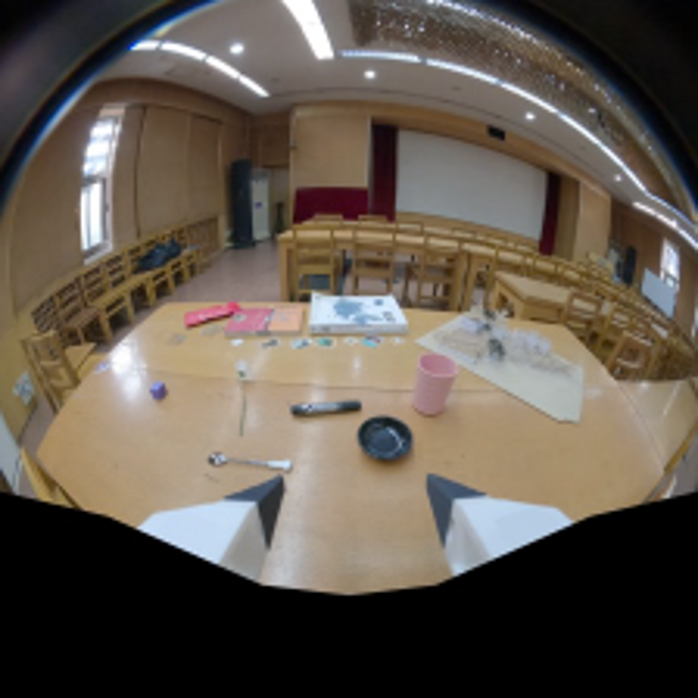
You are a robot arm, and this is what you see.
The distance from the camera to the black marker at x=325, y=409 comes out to 51 centimetres.
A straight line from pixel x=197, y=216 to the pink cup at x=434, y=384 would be 522 centimetres long.
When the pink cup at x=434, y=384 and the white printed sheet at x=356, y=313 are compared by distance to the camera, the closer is the pink cup.
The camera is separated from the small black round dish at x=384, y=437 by 46 centimetres.
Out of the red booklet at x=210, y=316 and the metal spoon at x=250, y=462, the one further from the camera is the red booklet.
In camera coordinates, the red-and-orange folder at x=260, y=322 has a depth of 79 centimetres.
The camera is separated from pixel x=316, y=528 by 32 centimetres.
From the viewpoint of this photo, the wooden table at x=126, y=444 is 38 centimetres away.
